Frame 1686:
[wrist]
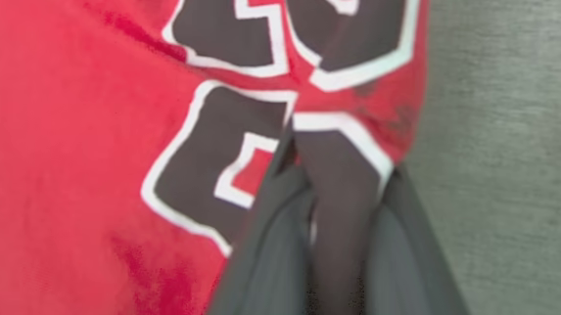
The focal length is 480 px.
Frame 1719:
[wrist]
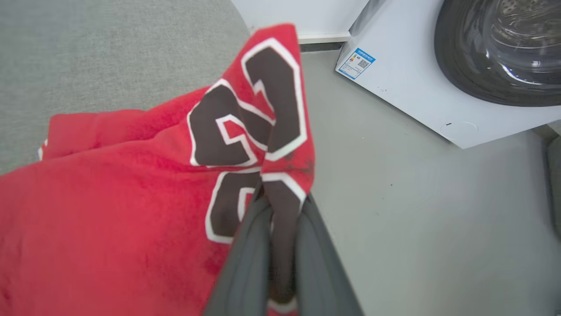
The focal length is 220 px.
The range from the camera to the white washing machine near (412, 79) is 639 mm.
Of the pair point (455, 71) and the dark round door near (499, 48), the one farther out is point (455, 71).
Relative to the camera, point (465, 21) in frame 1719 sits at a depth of 441 mm.
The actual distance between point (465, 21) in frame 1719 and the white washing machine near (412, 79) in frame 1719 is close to 207 mm.
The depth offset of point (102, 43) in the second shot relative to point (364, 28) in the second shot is -411 mm.
